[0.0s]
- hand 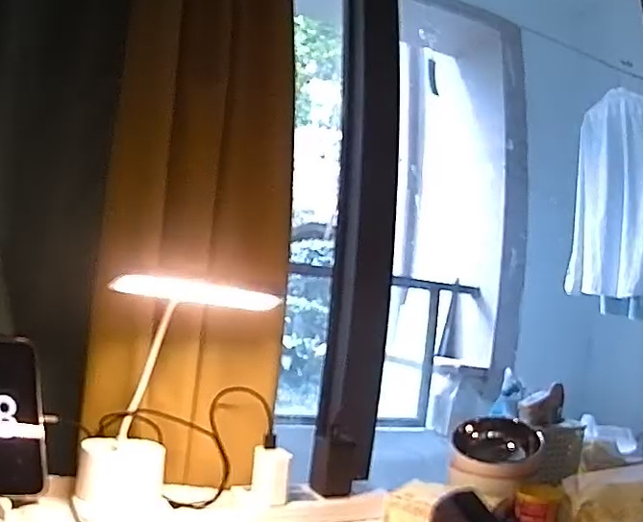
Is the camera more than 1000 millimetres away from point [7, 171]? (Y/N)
N
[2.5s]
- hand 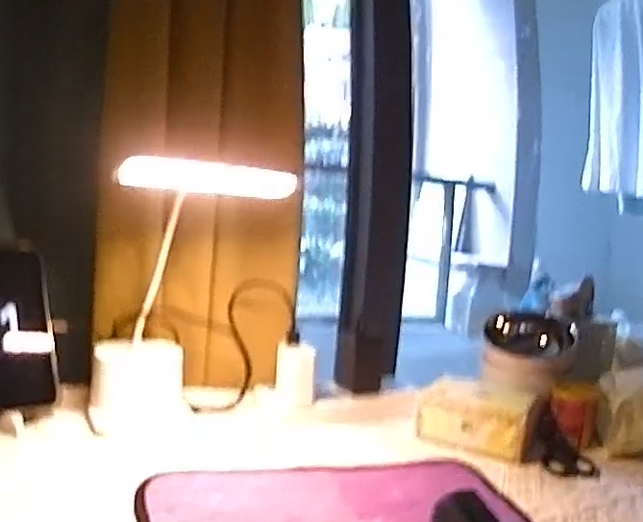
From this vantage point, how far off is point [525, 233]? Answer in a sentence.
From the lens, point [525, 233] is about 2542 millimetres away.
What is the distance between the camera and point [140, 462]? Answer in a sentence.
The range from the camera to point [140, 462] is 472 millimetres.
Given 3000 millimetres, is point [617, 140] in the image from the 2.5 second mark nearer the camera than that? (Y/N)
Y
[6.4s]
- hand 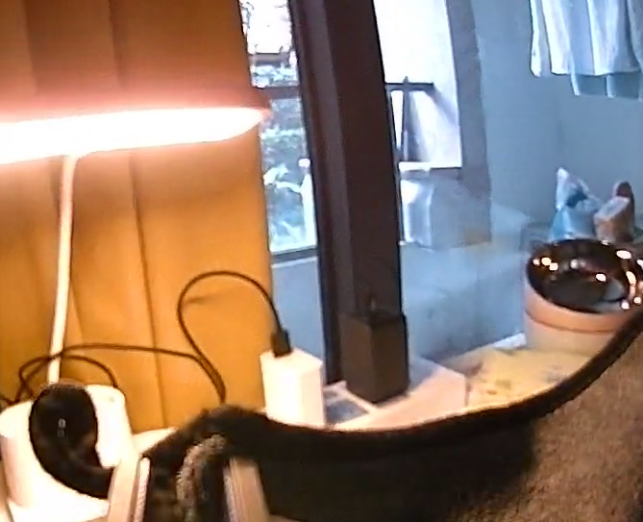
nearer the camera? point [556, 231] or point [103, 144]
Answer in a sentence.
Of point [556, 231] and point [103, 144], nearest the camera position is point [103, 144].
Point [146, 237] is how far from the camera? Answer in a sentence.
Point [146, 237] has a depth from the camera of 418 millimetres.
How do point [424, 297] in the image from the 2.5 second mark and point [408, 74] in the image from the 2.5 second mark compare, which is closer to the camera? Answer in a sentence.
The nearer to the camera, of point [424, 297] in the image from the 2.5 second mark and point [408, 74] in the image from the 2.5 second mark, is point [408, 74] in the image from the 2.5 second mark.
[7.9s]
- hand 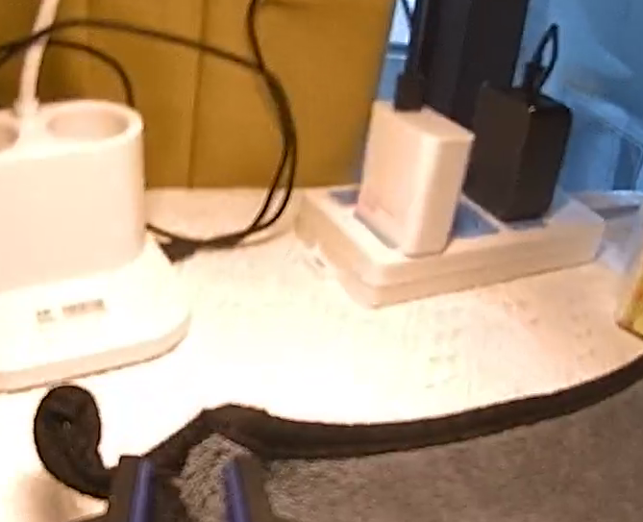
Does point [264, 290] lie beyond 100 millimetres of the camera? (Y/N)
Y
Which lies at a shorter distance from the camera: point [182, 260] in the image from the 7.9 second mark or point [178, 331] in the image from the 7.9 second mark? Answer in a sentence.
Weighing point [182, 260] in the image from the 7.9 second mark against point [178, 331] in the image from the 7.9 second mark for camera distance, the nearer is point [178, 331] in the image from the 7.9 second mark.
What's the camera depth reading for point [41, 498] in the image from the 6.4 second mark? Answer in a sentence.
The image puts point [41, 498] in the image from the 6.4 second mark at a depth of 338 millimetres.
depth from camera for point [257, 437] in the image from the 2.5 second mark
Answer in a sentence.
Point [257, 437] in the image from the 2.5 second mark lies at roughly 566 millimetres from the camera.
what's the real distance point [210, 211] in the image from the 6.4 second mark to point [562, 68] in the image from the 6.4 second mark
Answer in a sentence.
The segment joining point [210, 211] in the image from the 6.4 second mark and point [562, 68] in the image from the 6.4 second mark has a length of 1795 millimetres.
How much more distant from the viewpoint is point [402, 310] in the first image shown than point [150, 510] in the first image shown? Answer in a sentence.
The distance from the camera to point [402, 310] in the first image shown exceeds that to point [150, 510] in the first image shown by 2219 millimetres.
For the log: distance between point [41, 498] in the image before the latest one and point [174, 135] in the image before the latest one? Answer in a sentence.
Going straight from point [41, 498] in the image before the latest one to point [174, 135] in the image before the latest one covers 257 millimetres.
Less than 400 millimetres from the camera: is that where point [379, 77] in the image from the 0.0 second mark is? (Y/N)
N
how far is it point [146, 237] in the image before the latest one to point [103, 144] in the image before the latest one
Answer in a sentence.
The estimated distance from point [103, 144] in the image before the latest one to point [146, 237] in the image before the latest one is 174 millimetres.
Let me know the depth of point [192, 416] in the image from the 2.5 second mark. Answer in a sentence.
From the lens, point [192, 416] in the image from the 2.5 second mark is about 579 millimetres away.
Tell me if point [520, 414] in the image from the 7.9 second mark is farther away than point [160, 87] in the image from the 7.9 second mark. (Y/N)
N
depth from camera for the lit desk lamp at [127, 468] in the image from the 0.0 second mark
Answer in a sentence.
The camera sees the lit desk lamp at [127, 468] in the image from the 0.0 second mark at a depth of 568 millimetres.
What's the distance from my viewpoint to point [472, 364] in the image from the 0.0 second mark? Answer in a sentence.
From where the picture was taken, point [472, 364] in the image from the 0.0 second mark is about 2620 millimetres away.
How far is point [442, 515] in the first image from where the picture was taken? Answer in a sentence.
From where the picture was taken, point [442, 515] in the first image is about 101 millimetres away.
